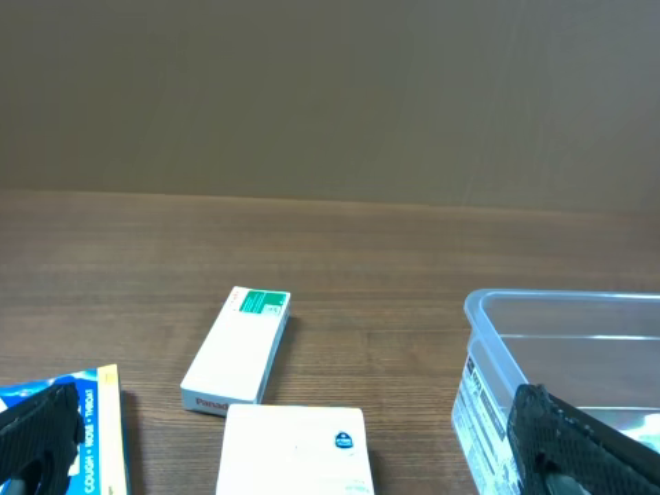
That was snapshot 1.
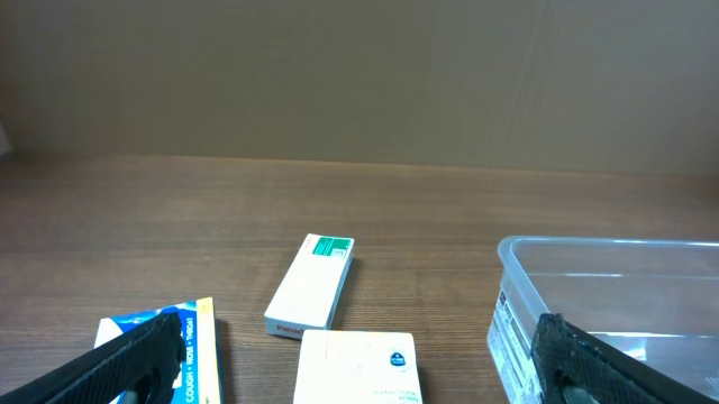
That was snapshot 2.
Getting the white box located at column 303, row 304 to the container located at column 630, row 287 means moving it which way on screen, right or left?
Right.
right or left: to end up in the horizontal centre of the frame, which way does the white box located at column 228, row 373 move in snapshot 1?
Right.
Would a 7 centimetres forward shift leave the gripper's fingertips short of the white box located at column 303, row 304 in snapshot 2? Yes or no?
Yes.
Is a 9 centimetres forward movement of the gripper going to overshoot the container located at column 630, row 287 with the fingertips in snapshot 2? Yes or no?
No.
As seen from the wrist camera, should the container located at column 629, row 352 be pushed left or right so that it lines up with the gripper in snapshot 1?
Left.
